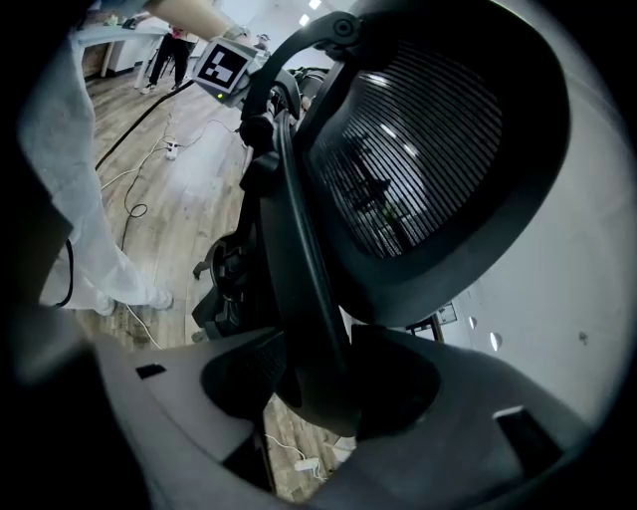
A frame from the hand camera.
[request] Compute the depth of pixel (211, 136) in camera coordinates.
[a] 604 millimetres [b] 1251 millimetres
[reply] [b]
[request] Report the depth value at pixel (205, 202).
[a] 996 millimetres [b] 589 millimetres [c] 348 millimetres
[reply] [a]
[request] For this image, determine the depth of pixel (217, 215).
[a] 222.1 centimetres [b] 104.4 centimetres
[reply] [b]
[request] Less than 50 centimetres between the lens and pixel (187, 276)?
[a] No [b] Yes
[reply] [a]
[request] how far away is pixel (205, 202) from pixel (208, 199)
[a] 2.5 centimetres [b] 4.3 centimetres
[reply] [b]
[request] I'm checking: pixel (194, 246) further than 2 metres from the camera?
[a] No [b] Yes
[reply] [a]
